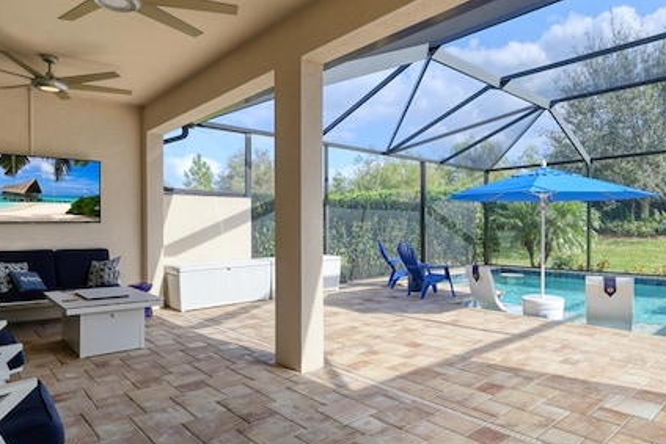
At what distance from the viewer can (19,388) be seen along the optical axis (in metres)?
1.72

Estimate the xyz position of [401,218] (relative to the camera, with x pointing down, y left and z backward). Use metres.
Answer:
(-0.07, -1.52, -9.49)

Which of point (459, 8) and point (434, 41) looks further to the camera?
point (434, 41)

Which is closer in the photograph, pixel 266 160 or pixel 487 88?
pixel 487 88

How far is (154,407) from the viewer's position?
3.09 metres

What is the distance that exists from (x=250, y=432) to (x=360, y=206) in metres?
6.62

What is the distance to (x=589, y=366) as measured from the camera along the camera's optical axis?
3.46 m

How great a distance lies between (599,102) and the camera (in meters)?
7.50

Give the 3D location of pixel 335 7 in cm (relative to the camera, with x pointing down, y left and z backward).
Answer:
(-161, -4, -338)

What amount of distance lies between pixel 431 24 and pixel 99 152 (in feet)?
16.4

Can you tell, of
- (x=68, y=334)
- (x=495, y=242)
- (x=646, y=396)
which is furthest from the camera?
(x=495, y=242)

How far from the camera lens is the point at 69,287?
6.02m

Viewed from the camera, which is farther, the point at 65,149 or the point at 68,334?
the point at 65,149

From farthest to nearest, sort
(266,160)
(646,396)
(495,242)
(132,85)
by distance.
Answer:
(495,242)
(266,160)
(132,85)
(646,396)

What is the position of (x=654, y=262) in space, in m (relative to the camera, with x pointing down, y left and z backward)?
(0.80, -6.37, -8.11)

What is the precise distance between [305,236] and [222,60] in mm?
2363

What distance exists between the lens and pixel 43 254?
6.01 m

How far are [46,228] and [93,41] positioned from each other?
113 inches

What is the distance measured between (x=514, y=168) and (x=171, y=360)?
8.22 meters

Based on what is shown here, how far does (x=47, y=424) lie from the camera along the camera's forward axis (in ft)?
5.92

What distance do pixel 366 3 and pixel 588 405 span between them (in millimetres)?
3097

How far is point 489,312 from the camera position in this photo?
5.65 metres

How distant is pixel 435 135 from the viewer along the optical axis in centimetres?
834
